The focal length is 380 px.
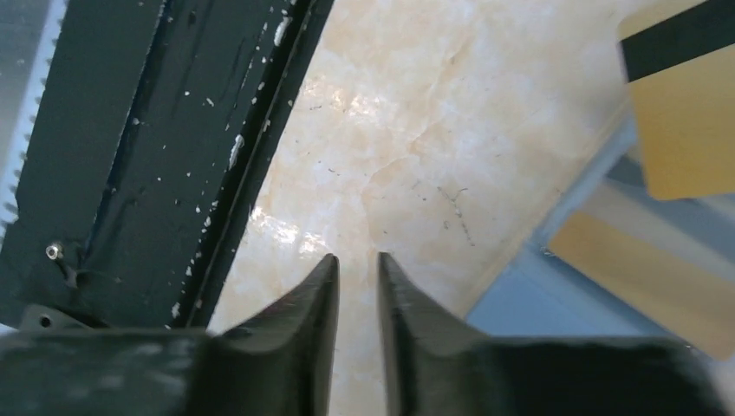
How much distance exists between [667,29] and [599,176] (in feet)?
0.217

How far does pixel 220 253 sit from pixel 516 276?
0.150m

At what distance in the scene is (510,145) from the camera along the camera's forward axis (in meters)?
0.172

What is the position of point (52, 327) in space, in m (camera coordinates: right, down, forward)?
(-0.180, 0.066, 0.211)

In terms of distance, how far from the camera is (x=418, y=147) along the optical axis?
0.179 m

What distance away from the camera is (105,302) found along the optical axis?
21.1cm

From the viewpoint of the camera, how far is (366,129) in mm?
183

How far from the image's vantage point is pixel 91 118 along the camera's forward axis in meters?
0.200

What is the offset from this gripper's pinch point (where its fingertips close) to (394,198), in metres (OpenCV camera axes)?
(0.017, -0.027, 0.034)

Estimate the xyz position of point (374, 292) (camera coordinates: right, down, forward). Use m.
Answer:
(0.003, 0.041, 0.188)

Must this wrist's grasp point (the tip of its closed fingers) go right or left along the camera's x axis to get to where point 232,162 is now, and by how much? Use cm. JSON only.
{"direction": "left", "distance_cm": 6.6}

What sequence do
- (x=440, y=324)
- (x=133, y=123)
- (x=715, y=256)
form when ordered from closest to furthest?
(x=440, y=324) < (x=715, y=256) < (x=133, y=123)

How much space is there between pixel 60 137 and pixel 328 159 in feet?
0.496

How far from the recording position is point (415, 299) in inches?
3.88

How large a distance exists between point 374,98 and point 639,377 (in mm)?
166

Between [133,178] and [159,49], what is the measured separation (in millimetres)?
70

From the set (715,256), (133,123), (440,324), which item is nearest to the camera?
(440,324)

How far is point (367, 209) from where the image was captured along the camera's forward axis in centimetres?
18.6

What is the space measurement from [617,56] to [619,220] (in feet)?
0.238

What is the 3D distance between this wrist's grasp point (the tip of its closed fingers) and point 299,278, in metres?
0.057

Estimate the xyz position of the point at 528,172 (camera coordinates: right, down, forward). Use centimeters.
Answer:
(7.4, -1.7, 17.2)

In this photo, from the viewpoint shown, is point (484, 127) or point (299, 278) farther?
point (299, 278)

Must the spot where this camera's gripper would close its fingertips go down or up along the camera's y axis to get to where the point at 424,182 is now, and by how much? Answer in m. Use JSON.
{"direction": "up", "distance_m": 0.034}

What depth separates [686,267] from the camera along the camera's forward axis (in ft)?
0.489

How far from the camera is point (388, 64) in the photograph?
0.179m

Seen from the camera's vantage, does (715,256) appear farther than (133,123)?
No
